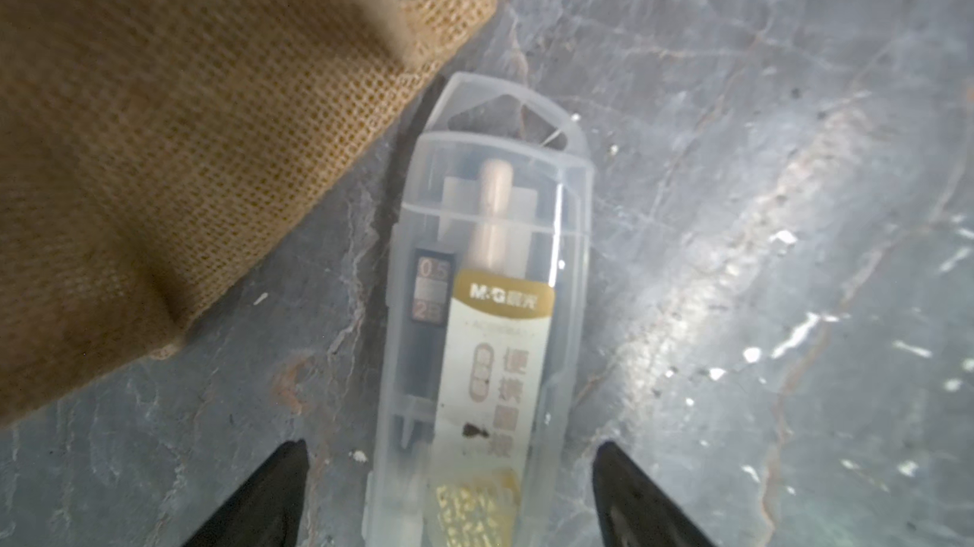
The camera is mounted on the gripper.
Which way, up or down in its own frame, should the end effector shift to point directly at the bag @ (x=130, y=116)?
You'd move up.
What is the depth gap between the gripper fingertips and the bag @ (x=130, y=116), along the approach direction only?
Something like 1.2 centimetres.
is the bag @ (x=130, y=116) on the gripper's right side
no
